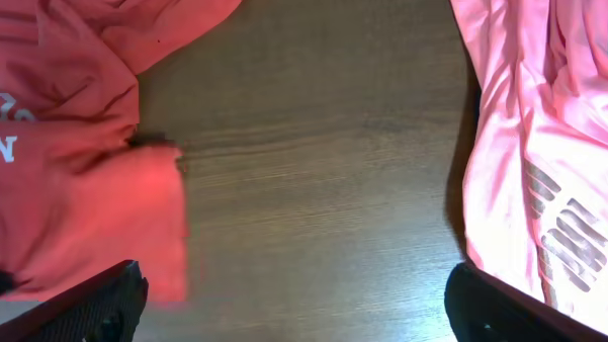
The camera's distance to the orange-red fabric at x=80, y=198 comes out to 34 cm.
